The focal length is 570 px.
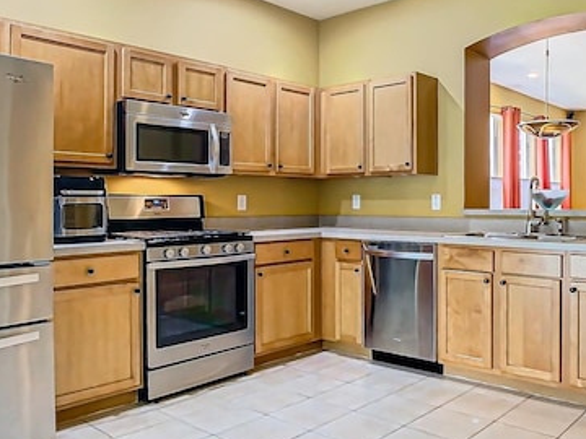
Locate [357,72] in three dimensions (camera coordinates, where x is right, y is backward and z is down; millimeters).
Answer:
(552, -4718, -1244)

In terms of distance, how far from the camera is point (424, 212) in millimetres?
4345

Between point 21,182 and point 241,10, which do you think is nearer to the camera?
point 21,182

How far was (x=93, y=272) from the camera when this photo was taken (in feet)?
10.6

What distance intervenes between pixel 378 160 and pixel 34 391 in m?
2.64

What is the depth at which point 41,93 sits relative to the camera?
277cm

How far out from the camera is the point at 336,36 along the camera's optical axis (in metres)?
4.89

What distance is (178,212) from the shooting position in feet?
13.4

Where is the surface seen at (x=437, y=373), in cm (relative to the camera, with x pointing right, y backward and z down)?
(100, -383, 106)

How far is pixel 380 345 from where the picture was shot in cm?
409

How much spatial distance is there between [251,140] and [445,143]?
1456 millimetres

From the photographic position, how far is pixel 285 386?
12.2ft

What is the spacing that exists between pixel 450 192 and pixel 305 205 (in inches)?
54.0

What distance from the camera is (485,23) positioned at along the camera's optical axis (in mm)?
3867

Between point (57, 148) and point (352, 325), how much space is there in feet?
7.55

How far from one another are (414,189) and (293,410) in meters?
1.98

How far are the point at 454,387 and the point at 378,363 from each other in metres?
0.73

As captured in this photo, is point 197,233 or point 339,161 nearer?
point 197,233

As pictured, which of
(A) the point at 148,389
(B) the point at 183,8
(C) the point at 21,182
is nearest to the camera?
(C) the point at 21,182

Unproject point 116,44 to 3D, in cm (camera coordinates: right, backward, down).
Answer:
(-105, -359, -106)

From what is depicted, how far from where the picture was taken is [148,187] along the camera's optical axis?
13.2 ft

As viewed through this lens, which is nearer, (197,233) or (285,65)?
(197,233)

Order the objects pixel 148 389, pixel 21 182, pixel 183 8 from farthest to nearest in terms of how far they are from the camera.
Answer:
pixel 183 8 → pixel 148 389 → pixel 21 182
